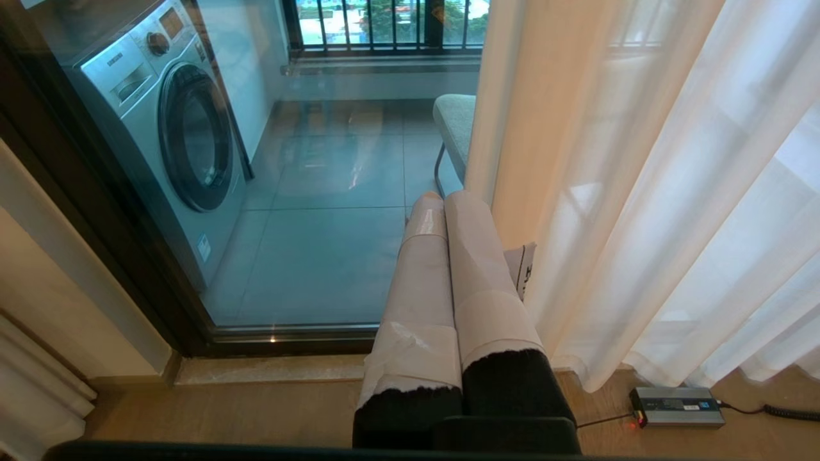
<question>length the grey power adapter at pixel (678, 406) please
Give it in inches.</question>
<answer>9.5 in</answer>
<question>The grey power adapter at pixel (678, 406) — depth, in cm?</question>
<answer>118.4 cm</answer>
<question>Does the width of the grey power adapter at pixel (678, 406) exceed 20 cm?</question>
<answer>no</answer>
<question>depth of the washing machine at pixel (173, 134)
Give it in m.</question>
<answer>0.790 m</answer>
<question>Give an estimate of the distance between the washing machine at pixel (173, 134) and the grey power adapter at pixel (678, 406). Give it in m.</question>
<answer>1.457 m</answer>
